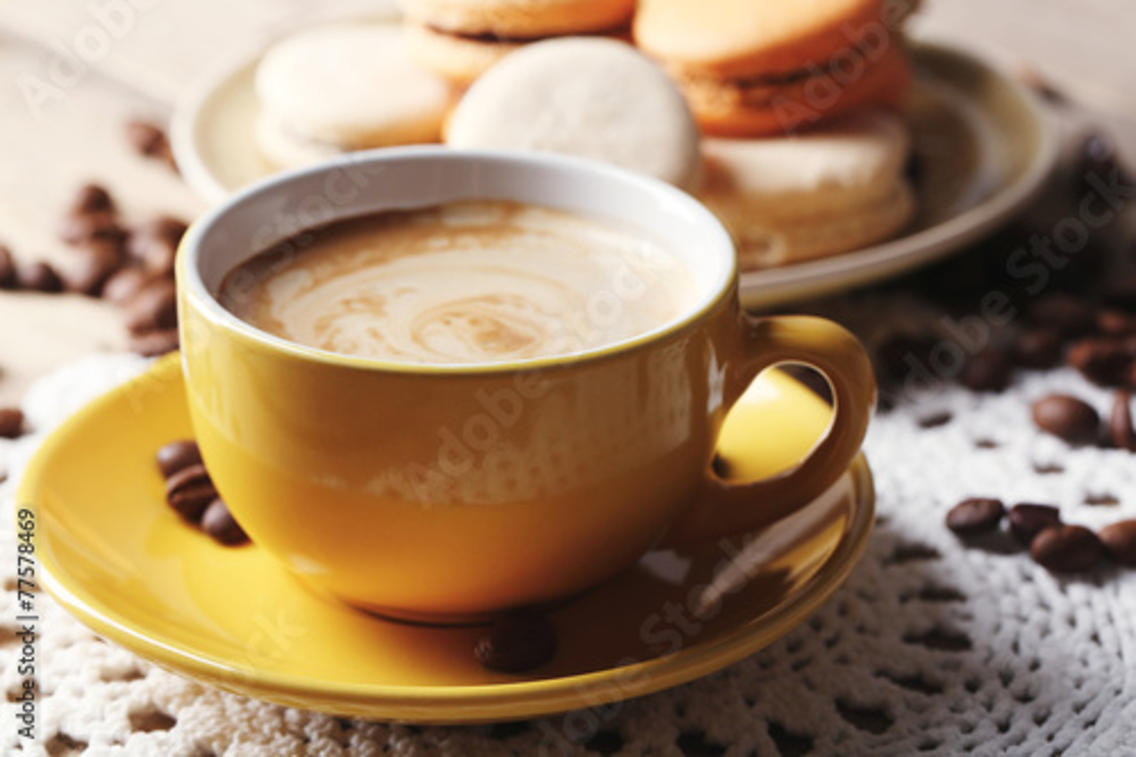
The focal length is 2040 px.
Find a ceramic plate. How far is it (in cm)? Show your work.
Position in the image: (948, 144)
Endpoints: (171, 137), (1043, 178)
Size in the image = √((1043 - 171)² + (178 - 137)²) = 873 px
Actual size ≈ 20.8 cm
Depth = focal length · actual size / size in the image = 2040 · 20.8 / 873 = 48.6 cm
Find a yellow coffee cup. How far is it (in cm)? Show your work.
Position in the image: (491, 428)
Endpoints: (191, 394), (866, 421)
Size in the image = √((866 - 191)² + (421 - 394)²) = 676 px
Actual size ≈ 10.3 cm
Depth = focal length · actual size / size in the image = 2040 · 10.3 / 676 = 31.1 cm
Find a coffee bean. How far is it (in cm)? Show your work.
Position in the image: (516, 642)
Endpoints: (475, 655), (555, 630)
Size in the image = √((555 - 475)² + (655 - 630)²) = 84 px
Actual size ≈ 1.3 cm
Depth = focal length · actual size / size in the image = 2040 · 1.3 / 84 = 31.6 cm
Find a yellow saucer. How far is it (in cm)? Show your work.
Position in the image: (387, 658)
Endpoints: (39, 562), (830, 589)
Size in the image = √((830 - 39)² + (589 - 562)²) = 791 px
Actual size ≈ 12.5 cm
Depth = focal length · actual size / size in the image = 2040 · 12.5 / 791 = 32.2 cm
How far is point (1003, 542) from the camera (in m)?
0.37
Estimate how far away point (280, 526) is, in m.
0.31
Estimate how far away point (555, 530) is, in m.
0.31
